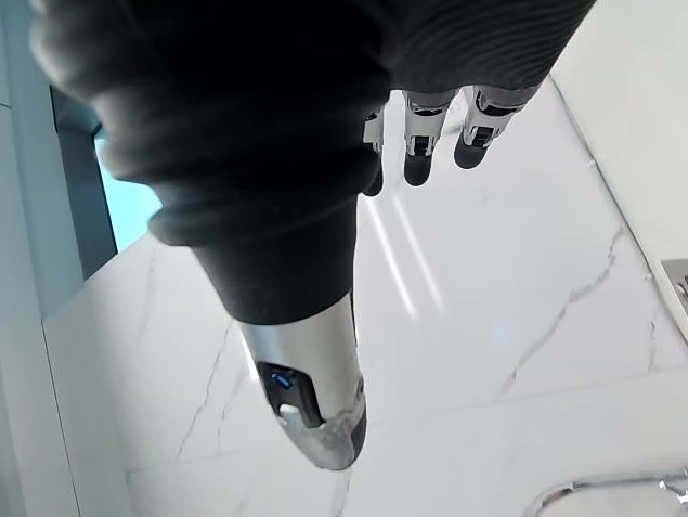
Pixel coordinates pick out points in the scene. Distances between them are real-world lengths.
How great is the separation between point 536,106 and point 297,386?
2.452ft

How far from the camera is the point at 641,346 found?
1.764 ft

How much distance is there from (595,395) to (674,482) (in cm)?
16.6

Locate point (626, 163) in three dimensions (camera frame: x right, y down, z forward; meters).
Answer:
(0.437, -0.147, 0.518)

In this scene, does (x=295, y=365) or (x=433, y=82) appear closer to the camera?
(x=295, y=365)

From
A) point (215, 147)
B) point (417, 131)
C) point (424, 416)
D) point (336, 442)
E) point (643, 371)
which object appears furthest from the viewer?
point (424, 416)

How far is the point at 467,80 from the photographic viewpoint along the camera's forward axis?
0.097m

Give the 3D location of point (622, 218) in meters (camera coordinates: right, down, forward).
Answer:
(0.465, -0.066, 0.558)

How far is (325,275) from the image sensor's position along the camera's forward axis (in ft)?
0.207

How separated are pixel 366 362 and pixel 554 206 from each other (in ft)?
1.654

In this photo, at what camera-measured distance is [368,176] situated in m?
0.063

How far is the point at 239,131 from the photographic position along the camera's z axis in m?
0.047

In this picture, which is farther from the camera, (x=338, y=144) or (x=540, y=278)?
(x=540, y=278)

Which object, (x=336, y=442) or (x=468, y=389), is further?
(x=468, y=389)

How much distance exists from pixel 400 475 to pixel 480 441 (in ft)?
0.658

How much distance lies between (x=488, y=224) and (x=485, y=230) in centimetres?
1.1

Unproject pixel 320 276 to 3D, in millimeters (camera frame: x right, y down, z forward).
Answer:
(-5, 4, 62)

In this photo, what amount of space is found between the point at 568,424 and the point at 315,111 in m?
0.738

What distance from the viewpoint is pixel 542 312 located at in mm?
613

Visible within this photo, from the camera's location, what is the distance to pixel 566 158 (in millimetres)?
607

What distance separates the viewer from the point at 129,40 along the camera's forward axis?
1.62 inches

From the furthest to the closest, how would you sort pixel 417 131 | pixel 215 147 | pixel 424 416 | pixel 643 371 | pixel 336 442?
1. pixel 424 416
2. pixel 643 371
3. pixel 417 131
4. pixel 336 442
5. pixel 215 147

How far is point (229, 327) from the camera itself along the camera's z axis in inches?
39.09
